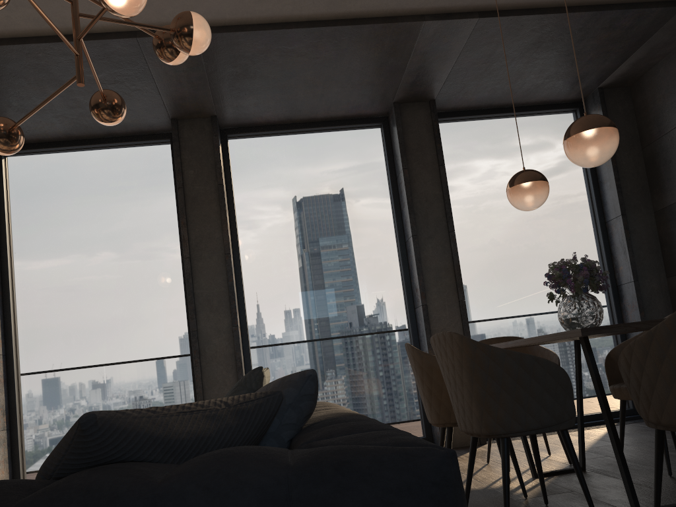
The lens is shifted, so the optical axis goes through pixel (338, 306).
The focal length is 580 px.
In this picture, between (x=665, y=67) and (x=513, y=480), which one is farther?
(x=665, y=67)

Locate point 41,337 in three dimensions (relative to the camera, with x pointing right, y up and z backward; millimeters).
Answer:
(-2468, -251, -4860)

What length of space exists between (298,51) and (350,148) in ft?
4.29

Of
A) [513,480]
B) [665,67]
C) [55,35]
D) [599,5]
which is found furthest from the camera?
[665,67]

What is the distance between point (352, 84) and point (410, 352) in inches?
104

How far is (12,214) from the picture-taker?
4.97 meters

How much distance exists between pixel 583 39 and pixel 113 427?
15.4 ft

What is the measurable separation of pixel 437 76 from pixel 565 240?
193 cm

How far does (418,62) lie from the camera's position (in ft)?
14.7

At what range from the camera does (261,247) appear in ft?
16.8

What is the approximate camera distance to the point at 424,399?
3.03 metres

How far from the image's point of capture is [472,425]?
2407 mm

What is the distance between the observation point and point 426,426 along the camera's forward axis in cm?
503

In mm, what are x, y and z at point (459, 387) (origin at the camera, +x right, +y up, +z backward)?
(507, -337, -2429)

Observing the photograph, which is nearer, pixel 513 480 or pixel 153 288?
pixel 513 480

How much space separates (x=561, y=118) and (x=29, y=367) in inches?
208

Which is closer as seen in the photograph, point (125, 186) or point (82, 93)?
point (82, 93)

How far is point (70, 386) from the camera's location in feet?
15.8

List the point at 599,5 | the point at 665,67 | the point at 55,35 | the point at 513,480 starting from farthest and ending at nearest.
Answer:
the point at 665,67, the point at 599,5, the point at 55,35, the point at 513,480

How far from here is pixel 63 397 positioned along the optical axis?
4817mm

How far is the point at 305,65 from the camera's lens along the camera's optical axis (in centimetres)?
433

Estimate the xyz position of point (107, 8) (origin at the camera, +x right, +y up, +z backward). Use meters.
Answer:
(-0.88, 1.13, -2.21)

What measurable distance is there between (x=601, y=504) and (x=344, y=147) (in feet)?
12.4
